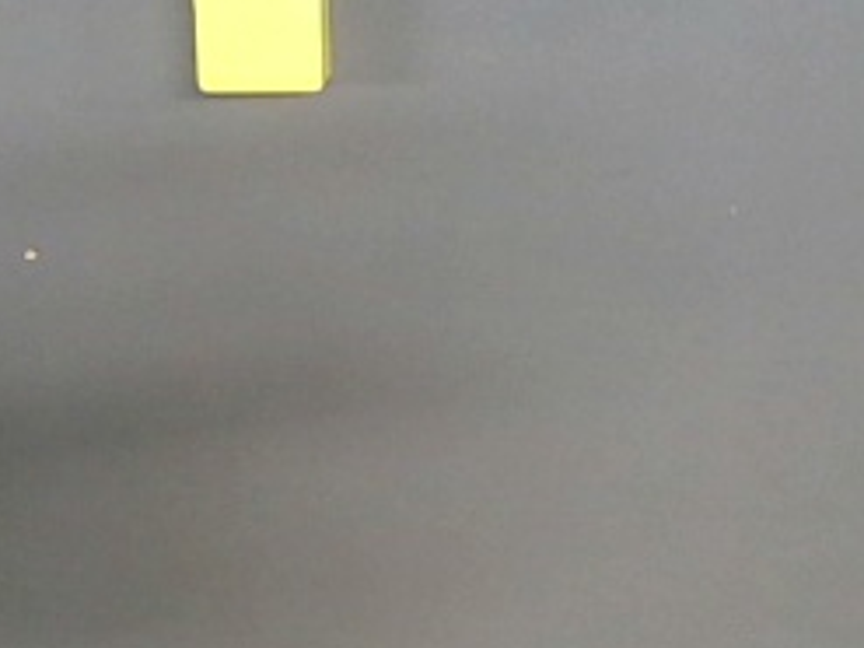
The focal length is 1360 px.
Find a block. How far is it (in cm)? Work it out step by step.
Location: (260, 33)
Edge pixels: (194, 29), (330, 29)
Apparent span = 330 − 194 = 136 px
True span ≈ 5.3 cm
Distance = focal length × true span ÷ apparent span = 1360 × 5.3 ÷ 136 = 53.0 cm
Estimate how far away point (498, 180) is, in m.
0.597
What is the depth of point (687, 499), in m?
0.636
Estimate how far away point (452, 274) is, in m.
0.607
